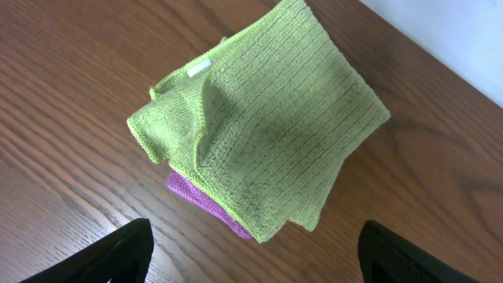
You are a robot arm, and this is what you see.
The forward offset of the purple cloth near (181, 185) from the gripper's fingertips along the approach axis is 10.0 centimeters.
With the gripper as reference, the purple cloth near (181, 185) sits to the left.
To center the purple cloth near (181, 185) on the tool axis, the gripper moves 5.8 centimeters left and 5.0 centimeters down.
